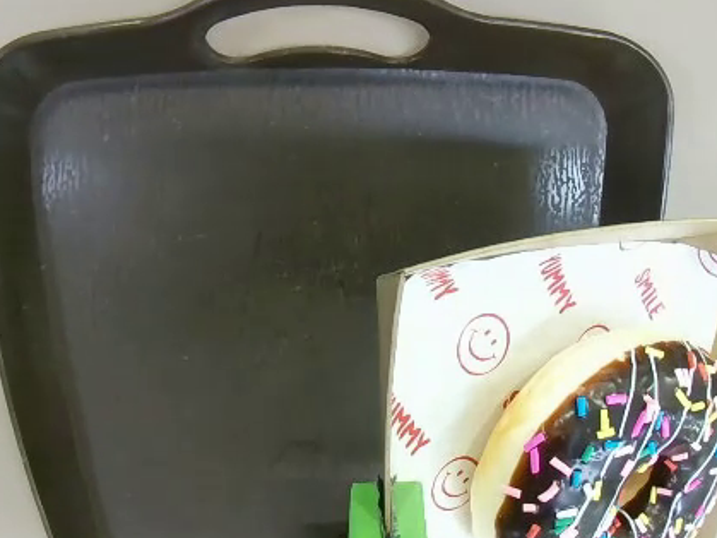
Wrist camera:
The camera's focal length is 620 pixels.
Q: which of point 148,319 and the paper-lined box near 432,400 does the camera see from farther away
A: point 148,319
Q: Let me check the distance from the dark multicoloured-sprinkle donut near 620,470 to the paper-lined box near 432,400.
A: 57 mm
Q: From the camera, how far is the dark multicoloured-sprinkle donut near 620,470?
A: 148 mm
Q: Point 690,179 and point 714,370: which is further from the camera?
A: point 690,179
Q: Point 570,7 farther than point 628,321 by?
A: 91 mm
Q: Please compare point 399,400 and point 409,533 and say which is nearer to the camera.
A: point 409,533
